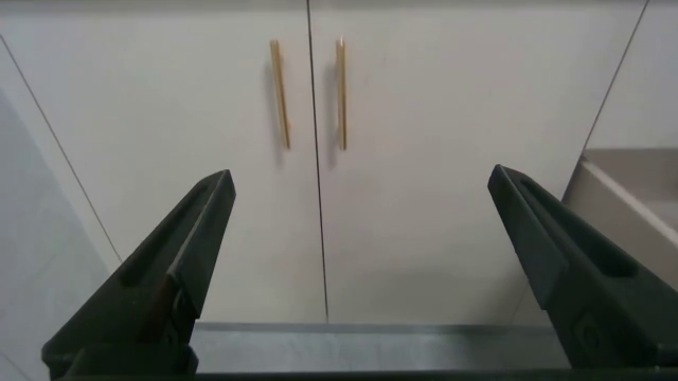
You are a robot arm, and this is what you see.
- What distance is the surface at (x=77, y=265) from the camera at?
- ~60.7 cm.
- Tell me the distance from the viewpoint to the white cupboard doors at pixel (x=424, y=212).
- ~58.2 cm.
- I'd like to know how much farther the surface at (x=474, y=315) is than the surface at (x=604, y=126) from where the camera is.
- ~24.4 cm.
